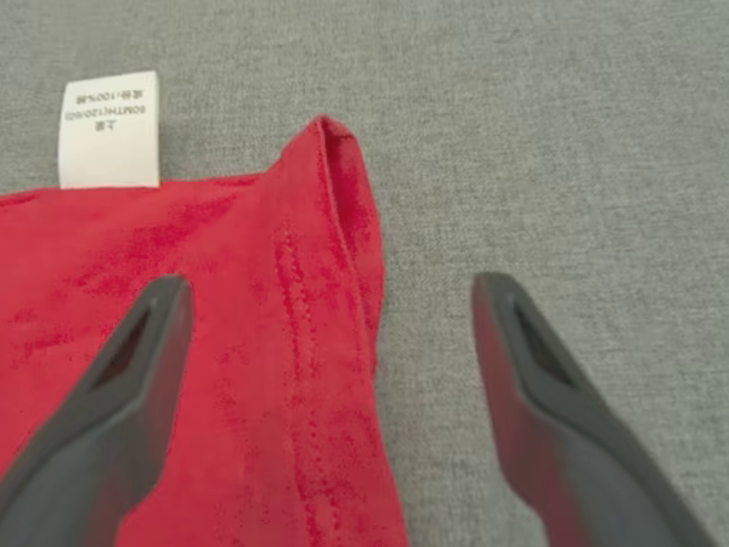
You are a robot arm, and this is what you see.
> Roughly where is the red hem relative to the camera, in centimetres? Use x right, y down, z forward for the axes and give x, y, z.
(0.3, 3.4, 13.9)
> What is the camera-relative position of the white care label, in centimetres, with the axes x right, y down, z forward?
(-5.2, -2.9, 18.9)
